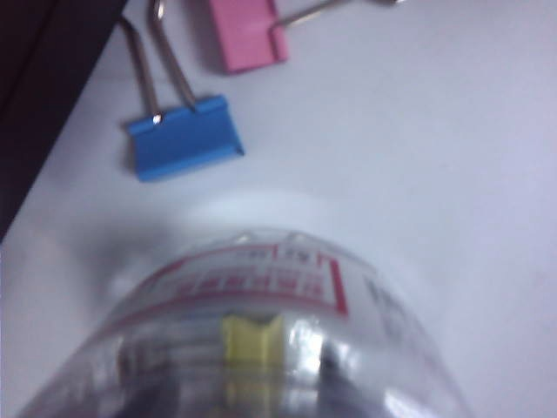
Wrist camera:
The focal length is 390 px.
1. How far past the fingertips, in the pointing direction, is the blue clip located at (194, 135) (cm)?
2.7 cm
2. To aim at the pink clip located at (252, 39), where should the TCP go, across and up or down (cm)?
0.2 cm right / 7.0 cm up
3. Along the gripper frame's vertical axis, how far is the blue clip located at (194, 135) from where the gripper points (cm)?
4.9 cm up
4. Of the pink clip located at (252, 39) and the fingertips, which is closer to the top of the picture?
the pink clip located at (252, 39)
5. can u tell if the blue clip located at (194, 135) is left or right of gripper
left
